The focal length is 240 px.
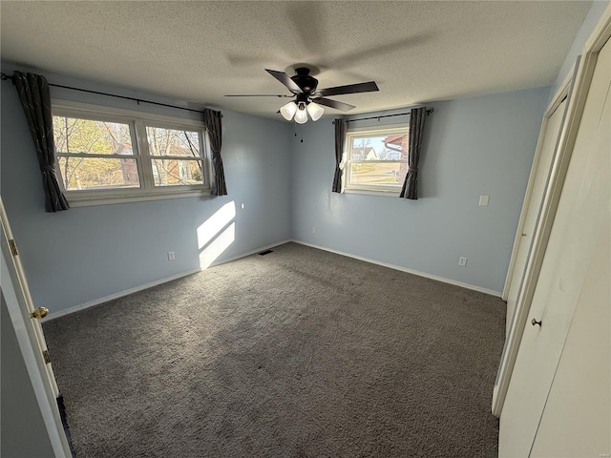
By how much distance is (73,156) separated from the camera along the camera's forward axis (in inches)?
95.3

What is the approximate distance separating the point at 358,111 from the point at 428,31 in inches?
82.6

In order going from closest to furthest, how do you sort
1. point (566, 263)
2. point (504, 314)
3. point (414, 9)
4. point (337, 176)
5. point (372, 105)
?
point (566, 263), point (414, 9), point (504, 314), point (372, 105), point (337, 176)

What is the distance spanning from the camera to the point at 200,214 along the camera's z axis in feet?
11.5

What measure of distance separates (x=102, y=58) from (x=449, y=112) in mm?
3471

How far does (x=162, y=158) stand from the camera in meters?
3.04

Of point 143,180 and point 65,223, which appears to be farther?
point 143,180

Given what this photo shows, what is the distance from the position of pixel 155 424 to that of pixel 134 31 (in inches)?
95.1

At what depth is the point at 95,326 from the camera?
7.57ft

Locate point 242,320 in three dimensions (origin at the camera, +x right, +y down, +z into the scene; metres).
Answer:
(-0.65, 0.93, 2.46)

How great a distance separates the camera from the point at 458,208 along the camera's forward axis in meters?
3.05

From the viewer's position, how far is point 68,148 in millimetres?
2398

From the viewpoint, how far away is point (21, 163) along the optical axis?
2.13 metres

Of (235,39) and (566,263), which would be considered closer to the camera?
(566,263)

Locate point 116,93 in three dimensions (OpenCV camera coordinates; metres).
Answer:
(-2.00, -1.43, 2.55)

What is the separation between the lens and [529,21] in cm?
135

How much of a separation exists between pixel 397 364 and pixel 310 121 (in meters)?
3.80

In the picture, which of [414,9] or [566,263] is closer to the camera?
[566,263]

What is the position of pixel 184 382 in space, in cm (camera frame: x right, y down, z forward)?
(-87, 111, 175)

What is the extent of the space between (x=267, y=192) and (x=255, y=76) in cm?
233

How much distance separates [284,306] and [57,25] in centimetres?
273

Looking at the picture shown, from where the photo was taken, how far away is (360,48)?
5.49 feet

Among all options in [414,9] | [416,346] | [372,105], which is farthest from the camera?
[372,105]
